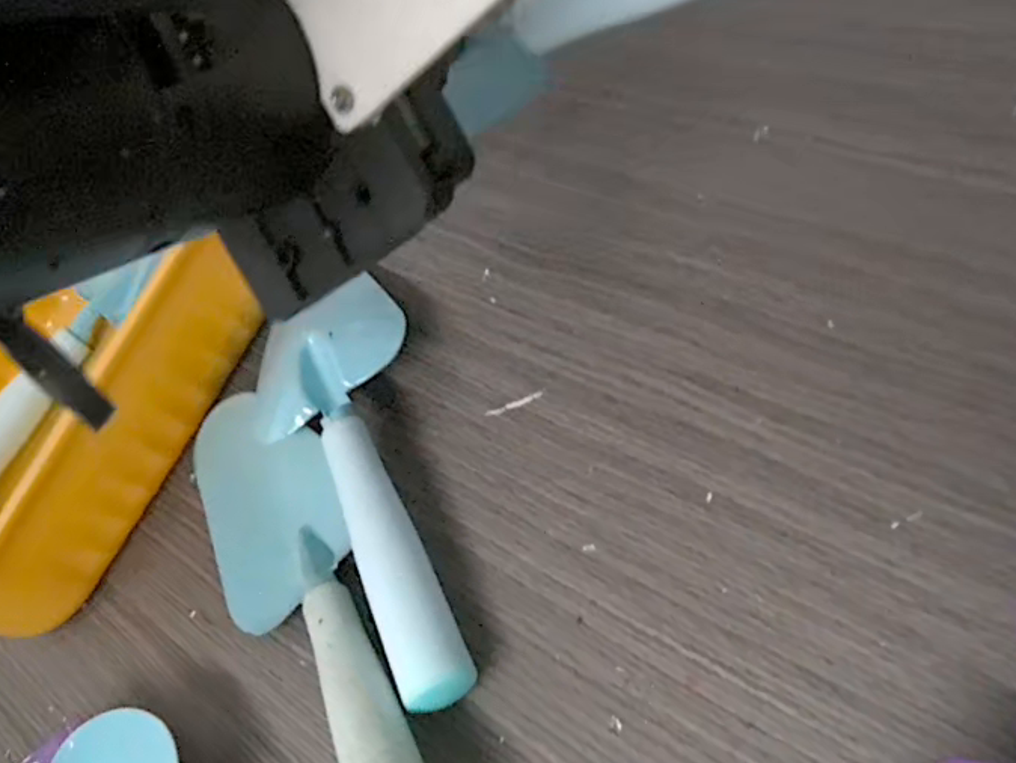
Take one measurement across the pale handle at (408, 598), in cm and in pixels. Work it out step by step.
Real size ≈ 10.7 cm
Opposite edges: (346, 409), (444, 705)
Size in pixels = √((444 − 346)² + (705 − 409)²) = 312 px
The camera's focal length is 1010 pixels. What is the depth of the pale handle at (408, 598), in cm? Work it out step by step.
Distance from the camera = focal length × real size / size in pixels = 1010 × 10.7 / 312 = 34.6 cm
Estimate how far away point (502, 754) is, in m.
0.321
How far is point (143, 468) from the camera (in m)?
0.423
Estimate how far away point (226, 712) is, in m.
0.385
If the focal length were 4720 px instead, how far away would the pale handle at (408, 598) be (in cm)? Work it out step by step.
Distance from the camera = focal length × real size / size in pixels = 4720 × 10.7 / 312 = 161.9 cm
